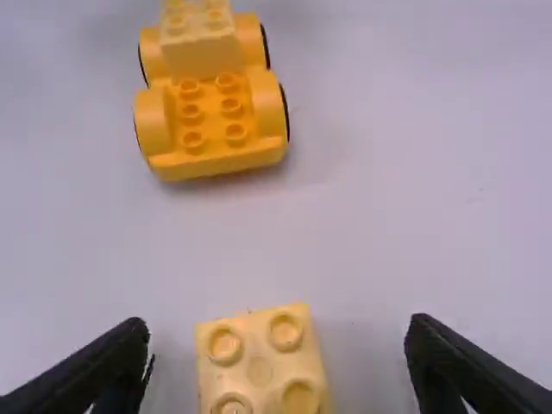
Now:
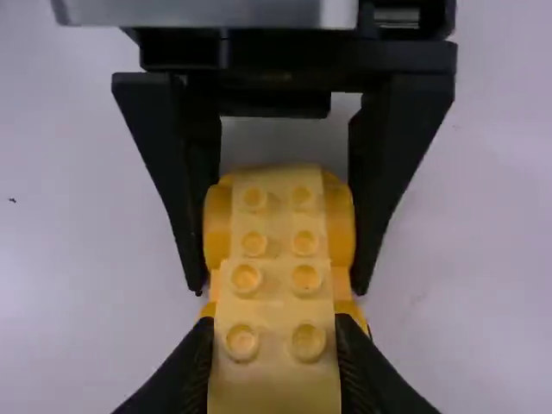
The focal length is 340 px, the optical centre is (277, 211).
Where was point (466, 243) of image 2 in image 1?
[332, 84]
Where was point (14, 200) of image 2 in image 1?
out of view
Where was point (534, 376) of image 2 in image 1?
[386, 152]
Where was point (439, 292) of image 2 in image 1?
[310, 114]
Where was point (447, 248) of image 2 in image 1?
[316, 88]
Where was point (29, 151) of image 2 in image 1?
out of view
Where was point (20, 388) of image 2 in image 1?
out of view
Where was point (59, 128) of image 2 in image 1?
out of view
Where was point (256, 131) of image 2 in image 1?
hidden
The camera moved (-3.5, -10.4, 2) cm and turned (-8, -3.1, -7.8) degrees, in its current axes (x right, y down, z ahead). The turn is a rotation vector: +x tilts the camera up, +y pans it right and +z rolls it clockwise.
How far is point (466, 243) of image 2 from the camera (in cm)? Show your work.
In image 1: (332, 84)
Lens distortion: small
Corrected for the turn = (332, 84) rotated by (8, 3.1, 7.8) degrees = (377, 36)
Disparity in y = 36 − 243 = -207 px
Pixels from centre = 36 − 211 = -175 px
Depth = (focal length × move down − pixels from centre × move ahead) ÷ disparity = (340 × (-10.4) − (-175) × 2) ÷ (-207) = (-3536 − (-350)) ÷ (-207) = -3186 ÷ (-207) = 15.4 cm
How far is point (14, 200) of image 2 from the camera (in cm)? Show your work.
In image 1: out of view, so can't triangulate
Depth ≈ 16.4 cm
